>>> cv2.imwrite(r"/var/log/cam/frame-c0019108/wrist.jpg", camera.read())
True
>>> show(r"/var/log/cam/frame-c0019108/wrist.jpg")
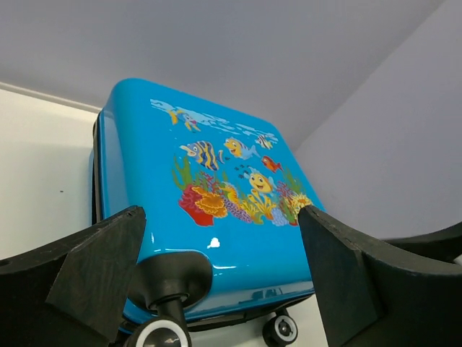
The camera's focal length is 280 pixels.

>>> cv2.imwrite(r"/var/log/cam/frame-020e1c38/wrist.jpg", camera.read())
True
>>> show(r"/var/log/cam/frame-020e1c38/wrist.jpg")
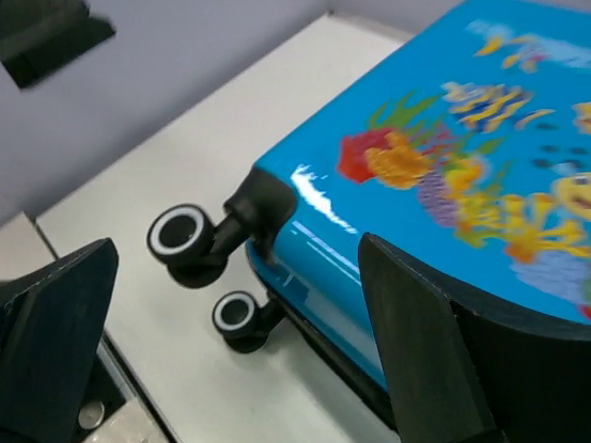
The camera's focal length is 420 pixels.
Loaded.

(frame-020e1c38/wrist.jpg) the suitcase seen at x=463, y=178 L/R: Right
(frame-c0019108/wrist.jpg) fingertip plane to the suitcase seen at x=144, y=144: 184 mm
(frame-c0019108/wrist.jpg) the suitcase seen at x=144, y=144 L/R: Left
